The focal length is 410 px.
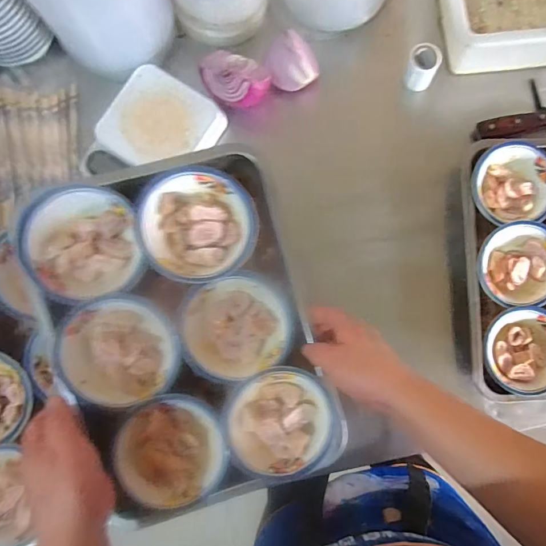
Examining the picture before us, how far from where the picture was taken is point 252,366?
1.567ft

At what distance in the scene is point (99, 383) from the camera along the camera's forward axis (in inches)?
18.85

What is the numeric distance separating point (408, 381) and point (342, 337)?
3.12 inches

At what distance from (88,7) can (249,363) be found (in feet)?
1.718

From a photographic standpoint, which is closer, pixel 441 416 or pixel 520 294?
pixel 441 416

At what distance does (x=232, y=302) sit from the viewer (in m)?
0.488

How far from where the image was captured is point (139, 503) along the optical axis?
1.475 ft

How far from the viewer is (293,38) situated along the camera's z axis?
0.622 metres

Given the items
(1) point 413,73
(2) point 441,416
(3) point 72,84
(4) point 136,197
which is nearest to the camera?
(2) point 441,416

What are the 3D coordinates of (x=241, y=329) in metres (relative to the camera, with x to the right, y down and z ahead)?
(-0.033, 0.071, 0.490)

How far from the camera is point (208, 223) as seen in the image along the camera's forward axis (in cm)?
48.5

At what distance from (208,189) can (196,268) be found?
0.096 m

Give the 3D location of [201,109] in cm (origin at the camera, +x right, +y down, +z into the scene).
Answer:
(-9.5, -22.9, 63.0)

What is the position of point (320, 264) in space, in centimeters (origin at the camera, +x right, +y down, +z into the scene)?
(7.9, -0.9, 62.1)

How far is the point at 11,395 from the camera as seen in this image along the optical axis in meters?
0.567

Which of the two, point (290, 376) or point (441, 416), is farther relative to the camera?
point (290, 376)

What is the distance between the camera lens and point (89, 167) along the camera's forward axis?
25.81 inches

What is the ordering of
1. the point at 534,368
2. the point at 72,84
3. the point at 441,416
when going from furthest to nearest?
the point at 72,84, the point at 534,368, the point at 441,416

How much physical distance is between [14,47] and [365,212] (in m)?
0.546

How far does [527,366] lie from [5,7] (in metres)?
0.853

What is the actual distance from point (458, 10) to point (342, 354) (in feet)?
1.632

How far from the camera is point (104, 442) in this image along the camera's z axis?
0.478 m

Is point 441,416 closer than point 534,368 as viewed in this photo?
Yes
